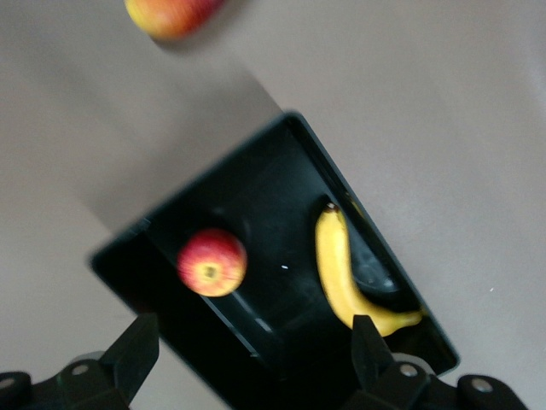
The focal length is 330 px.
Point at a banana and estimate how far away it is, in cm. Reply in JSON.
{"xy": [347, 302], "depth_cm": 38.1}
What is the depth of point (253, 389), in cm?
41.2
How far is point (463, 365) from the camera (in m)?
0.46
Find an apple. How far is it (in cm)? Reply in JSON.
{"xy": [211, 264], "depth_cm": 34.6}
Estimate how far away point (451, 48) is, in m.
0.34
